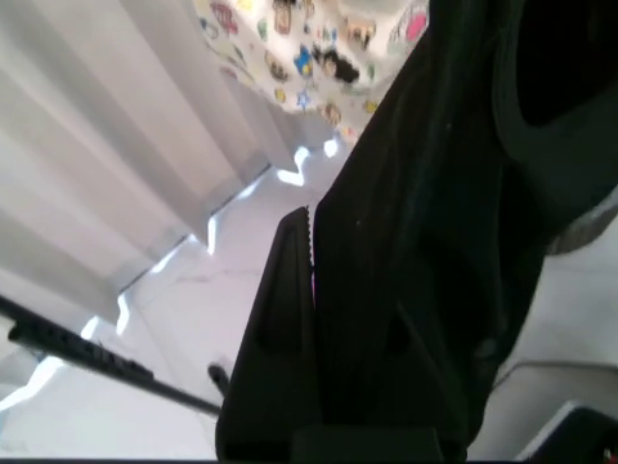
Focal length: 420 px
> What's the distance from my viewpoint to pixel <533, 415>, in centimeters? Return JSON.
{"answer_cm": 72.9}
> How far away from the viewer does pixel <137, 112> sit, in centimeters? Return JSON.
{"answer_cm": 111.7}
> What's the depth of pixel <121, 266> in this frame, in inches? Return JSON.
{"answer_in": 54.6}
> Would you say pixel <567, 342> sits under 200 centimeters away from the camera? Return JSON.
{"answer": true}
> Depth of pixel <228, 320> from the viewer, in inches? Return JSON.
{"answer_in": 50.7}
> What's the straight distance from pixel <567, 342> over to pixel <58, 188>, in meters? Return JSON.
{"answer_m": 1.342}
